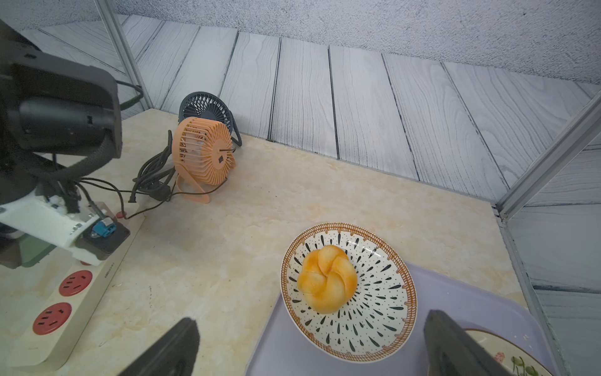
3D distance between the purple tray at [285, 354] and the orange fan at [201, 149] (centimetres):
35
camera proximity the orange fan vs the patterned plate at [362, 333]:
patterned plate
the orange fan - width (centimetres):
12
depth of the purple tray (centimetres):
27
